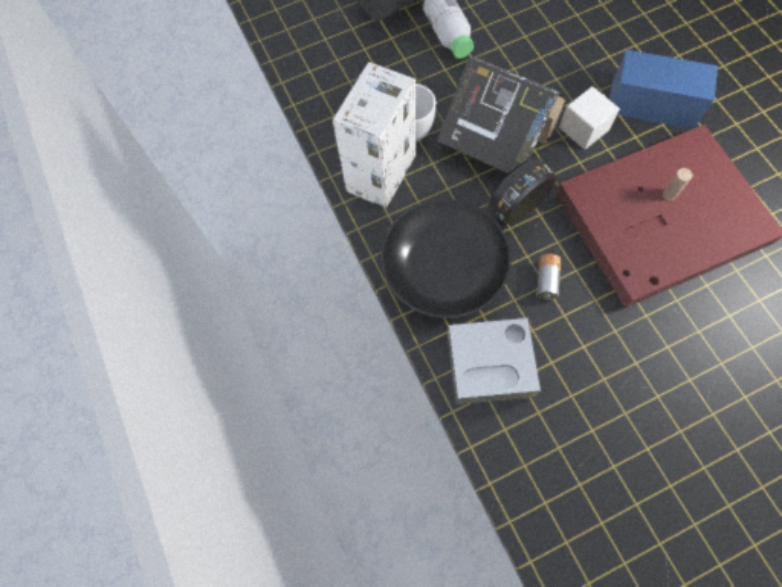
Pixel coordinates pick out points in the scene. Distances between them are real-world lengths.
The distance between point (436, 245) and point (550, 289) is 15 centimetres.
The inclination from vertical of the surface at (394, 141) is 0°.
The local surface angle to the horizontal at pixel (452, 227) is 36°.
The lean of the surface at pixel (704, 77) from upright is 90°.
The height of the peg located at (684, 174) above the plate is 5 centimetres.
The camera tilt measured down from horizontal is 69°.
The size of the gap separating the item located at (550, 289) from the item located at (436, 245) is 4 centimetres.
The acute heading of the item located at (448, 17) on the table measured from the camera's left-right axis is 69°.
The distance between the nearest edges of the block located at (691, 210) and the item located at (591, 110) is 4 centimetres.
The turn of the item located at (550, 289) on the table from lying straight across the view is 81°.
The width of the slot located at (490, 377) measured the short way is 3 centimetres.
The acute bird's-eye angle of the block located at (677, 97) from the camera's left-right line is 15°.
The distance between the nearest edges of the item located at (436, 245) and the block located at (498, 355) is 1 centimetre.
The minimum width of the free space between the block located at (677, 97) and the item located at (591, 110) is 2 centimetres.
